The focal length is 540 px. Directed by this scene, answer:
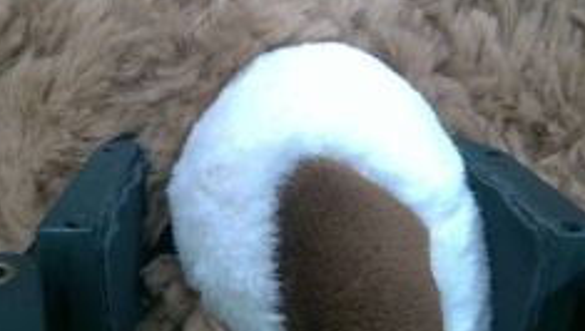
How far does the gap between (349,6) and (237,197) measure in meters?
0.067

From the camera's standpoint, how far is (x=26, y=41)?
0.360 ft

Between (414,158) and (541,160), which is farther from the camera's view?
(541,160)

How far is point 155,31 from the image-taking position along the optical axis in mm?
106

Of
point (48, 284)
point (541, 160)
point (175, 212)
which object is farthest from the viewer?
point (541, 160)

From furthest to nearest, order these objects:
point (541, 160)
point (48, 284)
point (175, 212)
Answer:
point (541, 160), point (175, 212), point (48, 284)

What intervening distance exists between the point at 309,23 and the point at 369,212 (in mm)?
58

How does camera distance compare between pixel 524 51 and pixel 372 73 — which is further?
pixel 524 51

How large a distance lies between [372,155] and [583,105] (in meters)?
0.069

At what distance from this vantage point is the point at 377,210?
84 millimetres

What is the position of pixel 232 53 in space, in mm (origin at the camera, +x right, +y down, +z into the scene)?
(-11, -21, 100)

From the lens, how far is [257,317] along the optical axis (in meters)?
0.085

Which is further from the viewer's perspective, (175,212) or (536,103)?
(536,103)

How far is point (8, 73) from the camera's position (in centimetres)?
10.8

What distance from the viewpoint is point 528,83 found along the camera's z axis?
0.129 metres

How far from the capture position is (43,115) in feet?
0.334

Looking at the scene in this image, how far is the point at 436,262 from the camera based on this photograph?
8.5 centimetres

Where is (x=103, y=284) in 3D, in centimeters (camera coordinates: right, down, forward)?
(-2.5, 1.6, 7.1)

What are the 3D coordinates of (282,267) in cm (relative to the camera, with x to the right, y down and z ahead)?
(-0.2, 1.6, 8.5)

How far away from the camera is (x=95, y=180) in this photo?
0.083 metres

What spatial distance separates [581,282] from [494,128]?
0.054 metres

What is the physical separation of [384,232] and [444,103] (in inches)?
1.79
